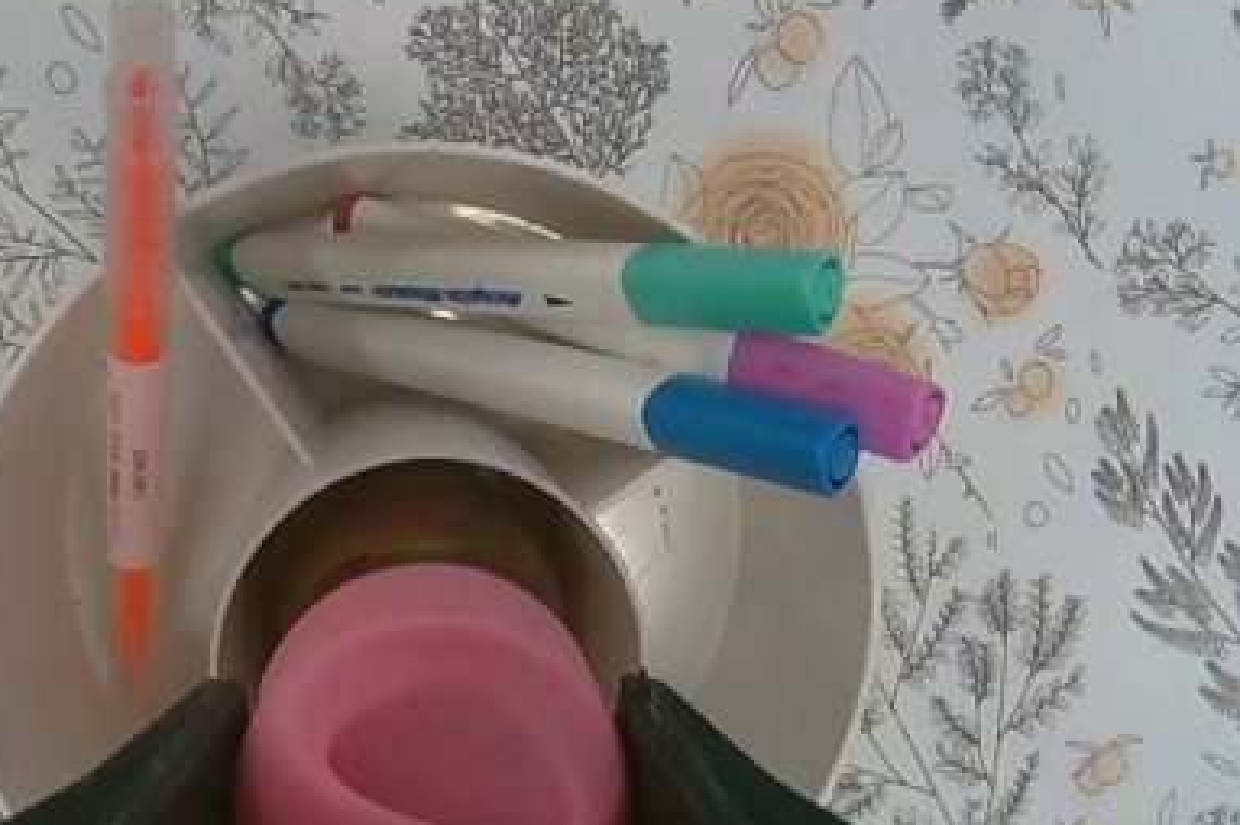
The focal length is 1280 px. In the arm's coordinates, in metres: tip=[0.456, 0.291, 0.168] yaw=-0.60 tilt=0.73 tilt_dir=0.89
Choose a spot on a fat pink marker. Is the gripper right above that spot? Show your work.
Fat pink marker: pixel (428, 820)
Where the gripper would land: (433, 704)
Gap right in the picture ≈ -0.002 m
Gap up in the picture ≈ -0.005 m
Picture right, in the arm's axes = (cos(yaw), sin(yaw)) = (cos(-0.60), sin(-0.60)) = (0.825, -0.565)
Picture up, in the arm's axes = (-sin(yaw), cos(yaw)) = (0.565, 0.825)
Move = gap right * picture right + gap up * picture up = -0.002 * (0.825, -0.565) + (-0.005) * (0.565, 0.825) = (-0.004, -0.003) m
New position = tip + move = (0.456, 0.291) + (-0.004, -0.003) = (0.452, 0.288) m
Length of the move = sqrt((-0.004)^2 + (-0.003)^2) = 0.005 m
Lined up (within 0.02 m)? 0.005 < 0.02, so yes
